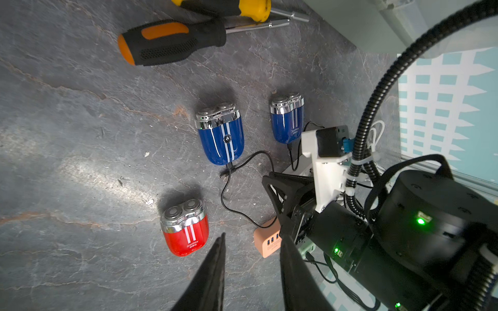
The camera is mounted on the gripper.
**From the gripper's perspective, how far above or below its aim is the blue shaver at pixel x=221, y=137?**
0.4 in up.

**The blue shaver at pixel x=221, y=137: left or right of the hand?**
Left.

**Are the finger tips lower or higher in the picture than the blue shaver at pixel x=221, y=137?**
Lower.

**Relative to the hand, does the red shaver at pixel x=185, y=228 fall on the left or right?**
Left.

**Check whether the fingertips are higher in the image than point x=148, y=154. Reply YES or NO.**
NO.

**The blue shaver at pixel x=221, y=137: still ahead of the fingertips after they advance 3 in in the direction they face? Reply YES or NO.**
YES.

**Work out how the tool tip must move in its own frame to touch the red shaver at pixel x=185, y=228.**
3.2 in left / 3.6 in down / 3.5 in forward.

